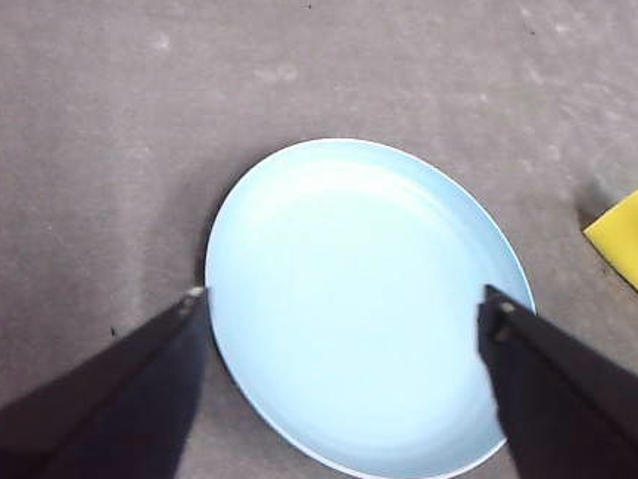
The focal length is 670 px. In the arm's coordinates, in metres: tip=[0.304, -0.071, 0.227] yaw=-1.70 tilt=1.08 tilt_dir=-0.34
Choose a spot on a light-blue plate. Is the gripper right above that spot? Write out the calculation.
Light-blue plate: at (357, 308)
Going straight down, the gripper lands: below the image
Gap right in the image ~ 0.088 m
Gap up in the image ~ 0.120 m
Image right, in the arm's axes = (cos(yaw), sin(yaw)) = (cos(-1.70), sin(-1.70)) = (-0.129, -0.992)
Image up, in the arm's axes = (-sin(yaw), cos(yaw)) = (0.992, -0.129)
Move = gap right * image right + gap up * image up = 0.088 * (-0.129, -0.992) + 0.120 * (0.992, -0.129) = (0.108, -0.103) m
New position = tip + move = (0.304, -0.071) + (0.108, -0.103) = (0.412, -0.174) m
Length of the move = sqrt(0.108**2 + (-0.103)**2) = 0.149 m
Lined up (within 0.02 m)? 0.149 >= 0.02, so no
